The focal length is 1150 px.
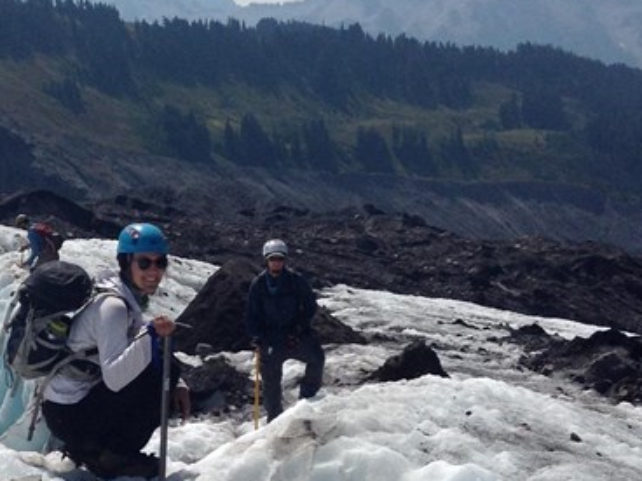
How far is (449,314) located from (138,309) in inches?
975

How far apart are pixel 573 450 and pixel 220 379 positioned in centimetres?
850

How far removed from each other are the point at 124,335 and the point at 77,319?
458 millimetres

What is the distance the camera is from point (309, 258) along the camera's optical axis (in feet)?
160

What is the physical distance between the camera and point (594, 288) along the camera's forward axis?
2116 inches

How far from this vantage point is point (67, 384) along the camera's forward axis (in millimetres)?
9273

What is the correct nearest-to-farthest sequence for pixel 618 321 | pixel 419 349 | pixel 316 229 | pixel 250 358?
pixel 419 349
pixel 250 358
pixel 618 321
pixel 316 229

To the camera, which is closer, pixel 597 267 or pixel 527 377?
pixel 527 377

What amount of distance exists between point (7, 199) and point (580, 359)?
29613 mm

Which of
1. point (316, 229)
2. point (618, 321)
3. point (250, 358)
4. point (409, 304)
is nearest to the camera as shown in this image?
point (250, 358)

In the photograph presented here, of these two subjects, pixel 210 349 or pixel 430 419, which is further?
pixel 210 349

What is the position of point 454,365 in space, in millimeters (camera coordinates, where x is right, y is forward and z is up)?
(2844, 24863, -2668)

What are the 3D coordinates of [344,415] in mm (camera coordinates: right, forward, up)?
(253, 12616, -1916)

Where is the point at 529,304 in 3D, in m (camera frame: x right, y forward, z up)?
(8.59, 48.22, -2.63)

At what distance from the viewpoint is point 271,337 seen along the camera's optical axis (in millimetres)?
17289

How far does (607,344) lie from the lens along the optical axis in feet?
82.7

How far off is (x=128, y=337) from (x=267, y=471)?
128 inches

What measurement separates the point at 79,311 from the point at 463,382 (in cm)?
694

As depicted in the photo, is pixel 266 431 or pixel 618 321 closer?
pixel 266 431

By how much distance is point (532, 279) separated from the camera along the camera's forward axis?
5212cm

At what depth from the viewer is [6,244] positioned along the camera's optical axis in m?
27.3

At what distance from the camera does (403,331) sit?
29.0 metres

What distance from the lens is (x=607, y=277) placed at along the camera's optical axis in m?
55.6
